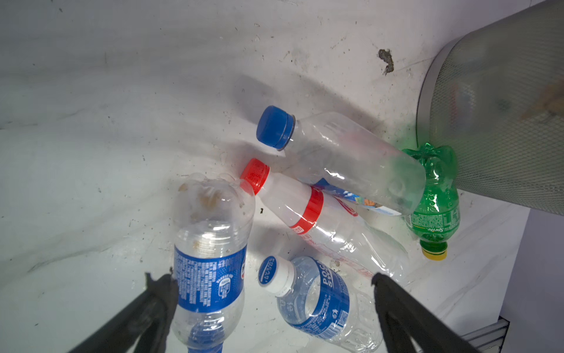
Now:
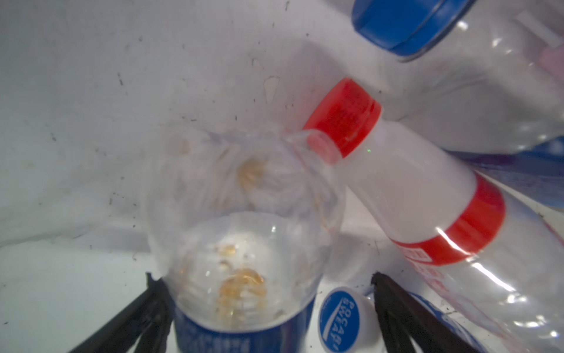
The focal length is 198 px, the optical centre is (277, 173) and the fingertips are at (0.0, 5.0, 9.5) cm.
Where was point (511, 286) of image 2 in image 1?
[330, 232]
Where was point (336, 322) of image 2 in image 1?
[266, 270]
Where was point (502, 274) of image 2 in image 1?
[326, 228]
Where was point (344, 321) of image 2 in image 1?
[270, 268]
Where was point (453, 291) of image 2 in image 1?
[317, 242]
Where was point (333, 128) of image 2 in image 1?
[250, 180]
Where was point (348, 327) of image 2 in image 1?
[271, 270]
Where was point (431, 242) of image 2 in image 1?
[299, 221]
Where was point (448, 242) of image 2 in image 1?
[305, 220]
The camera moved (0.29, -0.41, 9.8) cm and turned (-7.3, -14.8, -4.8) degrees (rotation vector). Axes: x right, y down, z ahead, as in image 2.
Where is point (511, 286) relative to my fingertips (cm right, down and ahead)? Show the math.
Match in image 1: (330, 232)
Lens distortion: small
Corrected for the turn = (330, 232) rotated by (7.3, 14.8, 4.8) degrees = (383, 217)
Shift in x = 383 − 511 = -128 px
Pixels from centre = 383 − 277 = 106 px
Depth = (focal length × move right − pixels from centre × move ahead) ÷ shift = (198 × 0.29 − 106 × 9.8) ÷ (-128) = (57.42 − 1038.8) ÷ (-128) = -981.38 ÷ (-128) = 7.7 cm
Right of the camera ≈ 9.1 cm
Down from the camera ≈ 4.1 cm
Offset = (right, down, depth) − fingertips = (9.1, 4.1, 7.7) − (0.0, 5.0, 9.5) = (9.1, -0.9, -1.8) cm
Is that point where the fingertips would close? no
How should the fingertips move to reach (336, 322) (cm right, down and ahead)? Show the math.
Match in image 1: (266, 270)
Lens distortion: small
Corrected for the turn = (266, 270) rotated by (7.3, 14.8, 4.8) degrees = (310, 242)
Shift in y = 242 − 322 = -80 px
Pixels from centre = 242 − 173 = 69 px
Depth = (focal length × move down − pixels from centre × move ahead) ÷ shift = (198 × (-0.41) − 69 × 9.8) ÷ (-80) = (-81.18 − 676.2) ÷ (-80) = -757.38 ÷ (-80) = 9.5 cm
Right of the camera ≈ 2.8 cm
Down from the camera ≈ 6.7 cm
Offset = (right, down, depth) − fingertips = (2.8, 6.7, 9.5) − (0.0, 5.0, 9.5) = (2.8, 1.7, 0.0) cm
Is that point where the fingertips would close? maybe
